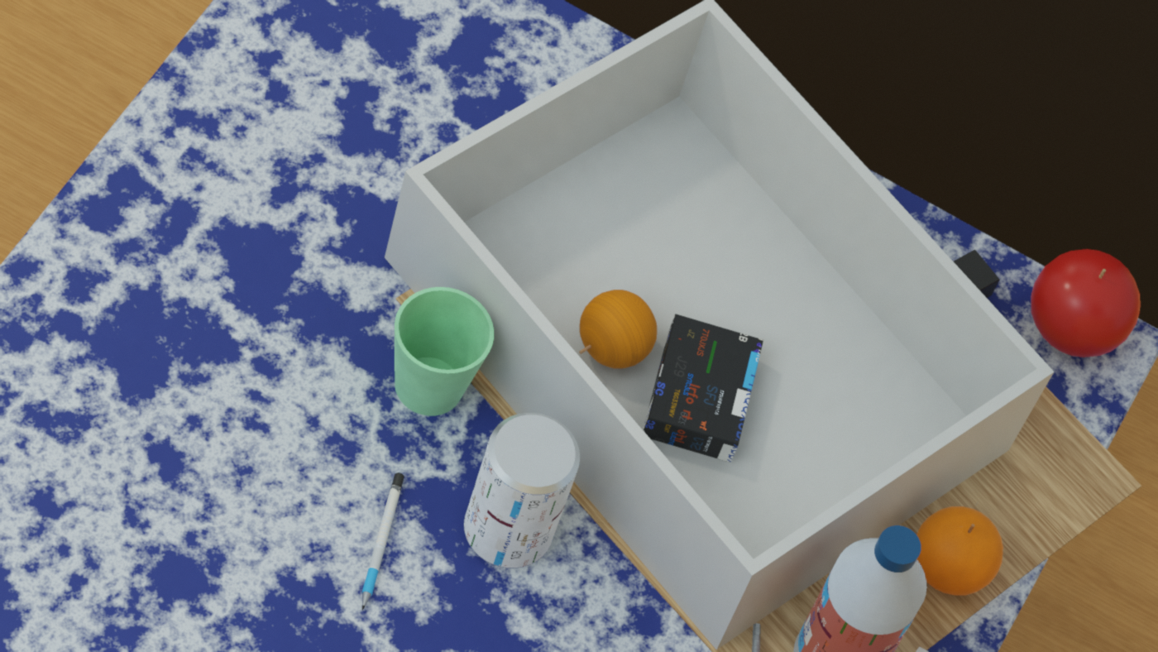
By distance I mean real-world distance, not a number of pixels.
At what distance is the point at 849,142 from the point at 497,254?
60.6 centimetres

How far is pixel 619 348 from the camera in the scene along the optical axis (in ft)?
8.507

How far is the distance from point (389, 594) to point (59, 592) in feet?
0.774

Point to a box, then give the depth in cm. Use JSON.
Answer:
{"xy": [702, 388], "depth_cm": 260.6}

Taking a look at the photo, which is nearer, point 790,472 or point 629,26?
point 790,472

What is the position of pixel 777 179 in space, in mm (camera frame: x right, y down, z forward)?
(155, -114, 2721)

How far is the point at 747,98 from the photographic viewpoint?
8.850 ft

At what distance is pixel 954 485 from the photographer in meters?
2.631

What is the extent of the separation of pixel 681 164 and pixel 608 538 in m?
0.342

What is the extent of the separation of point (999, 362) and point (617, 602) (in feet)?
1.117

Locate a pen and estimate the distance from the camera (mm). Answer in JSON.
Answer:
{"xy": [382, 538], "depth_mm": 2523}

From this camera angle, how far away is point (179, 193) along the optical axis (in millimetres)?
2653

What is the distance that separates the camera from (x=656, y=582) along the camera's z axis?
255.0 centimetres

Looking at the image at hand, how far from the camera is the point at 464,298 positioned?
2.554m

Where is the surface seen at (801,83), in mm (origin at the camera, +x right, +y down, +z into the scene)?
(201, -219, 3151)

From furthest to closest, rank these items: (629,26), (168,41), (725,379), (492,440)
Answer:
(168,41), (629,26), (725,379), (492,440)

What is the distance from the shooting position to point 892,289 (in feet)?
8.746

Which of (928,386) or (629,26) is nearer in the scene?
(928,386)

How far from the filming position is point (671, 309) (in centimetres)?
267.2
